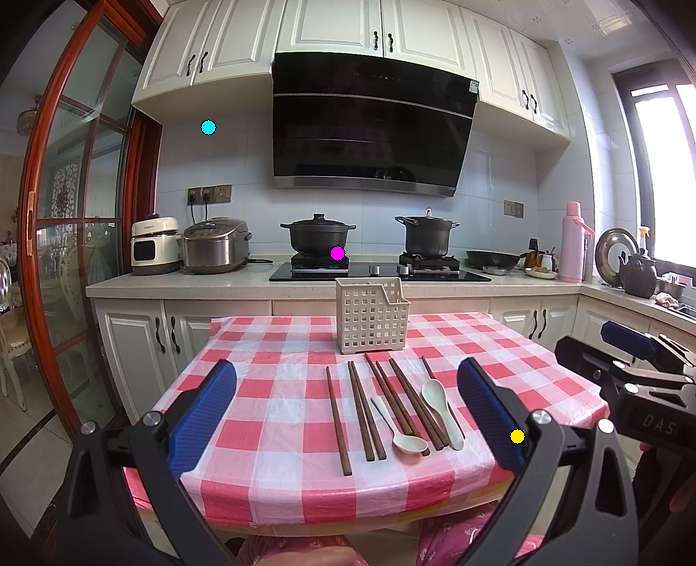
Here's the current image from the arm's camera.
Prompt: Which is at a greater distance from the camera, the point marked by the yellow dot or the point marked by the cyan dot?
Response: the point marked by the cyan dot

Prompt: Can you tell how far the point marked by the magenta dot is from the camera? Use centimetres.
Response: 105 cm

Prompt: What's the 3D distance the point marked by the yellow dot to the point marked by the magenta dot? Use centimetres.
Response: 100 cm

